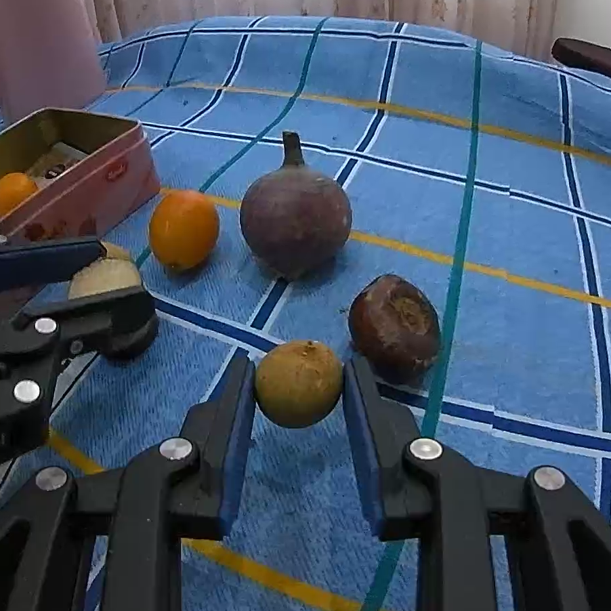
Question: Approaching the small yellow-brown round fruit near (299, 377) to sweep it over to the pink jug: come at it from the right or left, in camera terms?
Options: right | left
Answer: right

Question: Is the pink jug closer to the right or left edge of the photo?
Options: right | left
Answer: left

Question: In a depth map coloured red for near and blue for far, would the pink jug be bluer than the small yellow-brown round fruit near (299, 377)?
Options: yes | no
Answer: yes

Question: With a depth crop keeping only points farther than some threshold, which of the pink jug or the small yellow-brown round fruit near (299, 377) could be kept while the other is removed?
Options: the small yellow-brown round fruit | the pink jug
Answer: the pink jug

